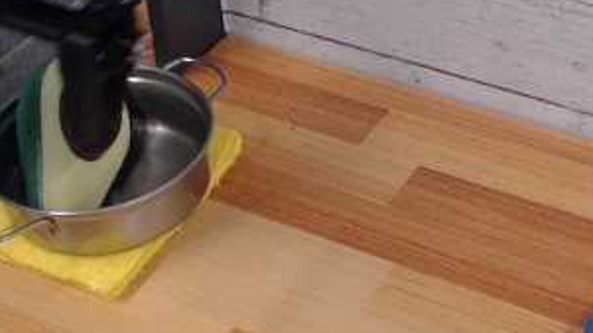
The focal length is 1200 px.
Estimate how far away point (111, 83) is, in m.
0.454
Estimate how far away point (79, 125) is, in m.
0.442
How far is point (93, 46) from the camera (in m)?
0.414
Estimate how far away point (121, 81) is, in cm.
45.2
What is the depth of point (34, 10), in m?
0.428
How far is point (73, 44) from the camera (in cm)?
41.5
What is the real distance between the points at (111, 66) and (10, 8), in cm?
4.1
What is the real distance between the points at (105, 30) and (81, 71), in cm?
1.7
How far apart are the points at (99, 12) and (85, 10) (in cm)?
0.5
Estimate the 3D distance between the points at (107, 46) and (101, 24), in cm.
0.9
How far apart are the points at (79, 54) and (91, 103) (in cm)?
2.2
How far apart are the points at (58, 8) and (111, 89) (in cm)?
3.8
